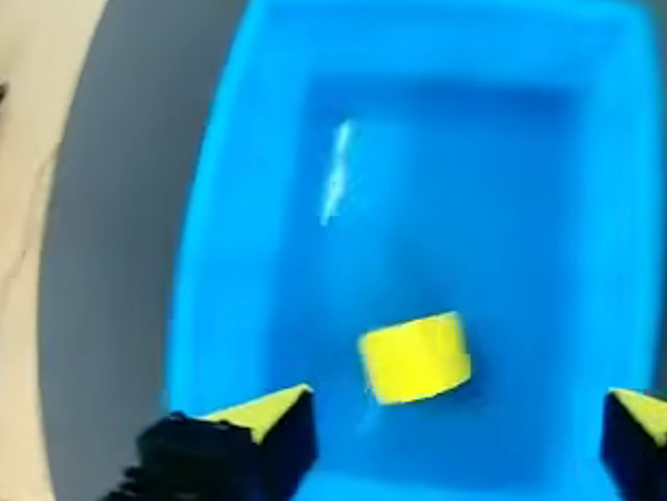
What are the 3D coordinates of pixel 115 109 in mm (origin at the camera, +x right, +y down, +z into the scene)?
(-156, -91, 279)

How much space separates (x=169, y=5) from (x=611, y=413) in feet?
1.130

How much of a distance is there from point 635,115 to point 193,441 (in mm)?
169

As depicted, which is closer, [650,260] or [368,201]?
[650,260]

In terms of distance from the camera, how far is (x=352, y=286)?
0.718 feet

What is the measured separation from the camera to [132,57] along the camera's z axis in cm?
28.3

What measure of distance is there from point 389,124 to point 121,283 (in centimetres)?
18.3

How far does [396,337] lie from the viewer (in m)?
0.163

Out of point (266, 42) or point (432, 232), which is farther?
point (432, 232)

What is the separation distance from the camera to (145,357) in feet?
0.807

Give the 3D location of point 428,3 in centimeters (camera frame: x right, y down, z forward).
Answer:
(3.4, -10.0, 16.2)

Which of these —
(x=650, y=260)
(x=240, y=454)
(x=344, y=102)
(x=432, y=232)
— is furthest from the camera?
(x=344, y=102)

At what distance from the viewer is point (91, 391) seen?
0.838 feet

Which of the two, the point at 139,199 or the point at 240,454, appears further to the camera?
the point at 139,199

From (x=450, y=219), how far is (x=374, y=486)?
0.454 feet

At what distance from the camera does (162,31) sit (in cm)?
27.8

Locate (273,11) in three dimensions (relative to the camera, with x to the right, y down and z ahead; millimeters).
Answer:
(-32, -102, 179)

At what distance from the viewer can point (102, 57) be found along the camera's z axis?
292 millimetres

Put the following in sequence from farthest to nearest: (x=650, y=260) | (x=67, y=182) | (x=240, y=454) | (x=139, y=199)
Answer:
(x=67, y=182), (x=139, y=199), (x=650, y=260), (x=240, y=454)

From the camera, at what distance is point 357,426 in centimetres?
21.1

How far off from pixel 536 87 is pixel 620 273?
0.112 m

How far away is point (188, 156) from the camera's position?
10.04 inches

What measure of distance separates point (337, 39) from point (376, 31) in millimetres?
22
